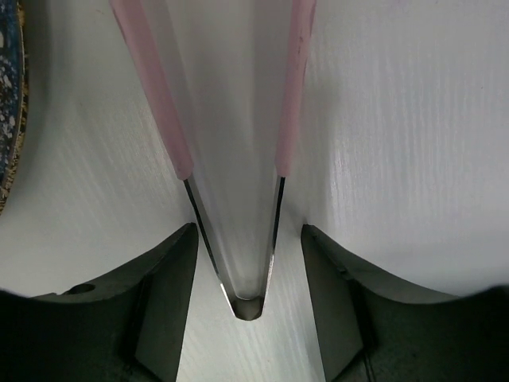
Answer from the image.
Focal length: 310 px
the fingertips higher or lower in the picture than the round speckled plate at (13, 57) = Lower.
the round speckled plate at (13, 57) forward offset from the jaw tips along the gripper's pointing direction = 0.015m.
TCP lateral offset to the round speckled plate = 0.077m to the left.
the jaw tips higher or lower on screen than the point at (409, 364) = Higher.
